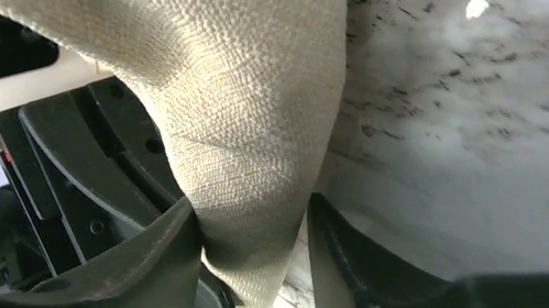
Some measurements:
Query: My fingers vs the napkin near x=214, y=23: how far apart, left to right?
Result: In the left-right direction, the napkin near x=214, y=23 is displaced from the claw by 0.4 cm left.
